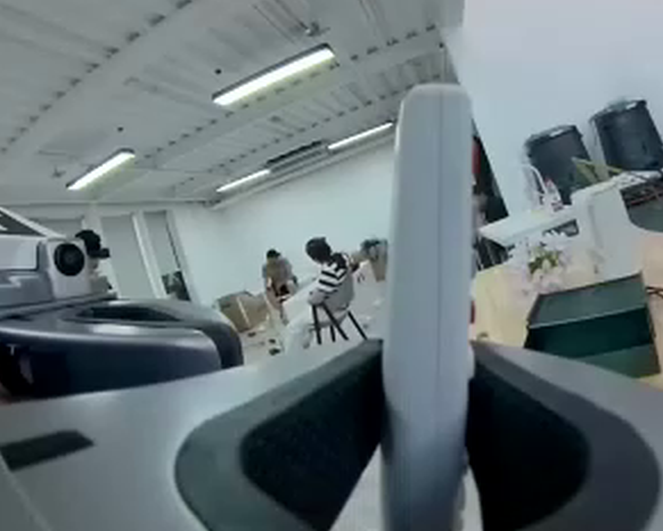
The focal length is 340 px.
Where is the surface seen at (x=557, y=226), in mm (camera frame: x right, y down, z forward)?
(1206, -159, 1599)

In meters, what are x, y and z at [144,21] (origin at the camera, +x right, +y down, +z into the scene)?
(-1.426, -1.584, 1.986)

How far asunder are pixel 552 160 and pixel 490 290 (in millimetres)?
2564

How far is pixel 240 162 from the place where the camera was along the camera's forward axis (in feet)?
17.436

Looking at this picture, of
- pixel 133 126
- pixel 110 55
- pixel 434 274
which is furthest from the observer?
pixel 133 126

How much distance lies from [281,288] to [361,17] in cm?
416.5

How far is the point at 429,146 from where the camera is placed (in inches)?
3.24

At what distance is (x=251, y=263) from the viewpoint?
5.935 metres

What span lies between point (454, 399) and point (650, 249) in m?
1.174

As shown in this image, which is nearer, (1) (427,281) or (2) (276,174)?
(1) (427,281)

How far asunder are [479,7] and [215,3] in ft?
9.233

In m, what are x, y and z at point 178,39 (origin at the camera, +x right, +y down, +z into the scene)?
(-1.164, -1.489, 2.077)

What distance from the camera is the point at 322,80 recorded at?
3574mm

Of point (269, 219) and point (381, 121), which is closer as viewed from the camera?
point (381, 121)

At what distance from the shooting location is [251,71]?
314.6 cm

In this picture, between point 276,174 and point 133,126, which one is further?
point 276,174

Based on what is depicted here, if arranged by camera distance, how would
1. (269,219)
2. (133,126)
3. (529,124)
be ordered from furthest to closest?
(269,219), (133,126), (529,124)

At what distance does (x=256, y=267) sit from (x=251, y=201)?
109.1 cm

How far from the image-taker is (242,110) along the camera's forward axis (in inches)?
152.81

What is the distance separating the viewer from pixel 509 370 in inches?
3.34

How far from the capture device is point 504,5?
274.6 cm

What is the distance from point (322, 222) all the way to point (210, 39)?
138.61 inches

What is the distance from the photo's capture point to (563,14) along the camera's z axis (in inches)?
102.20
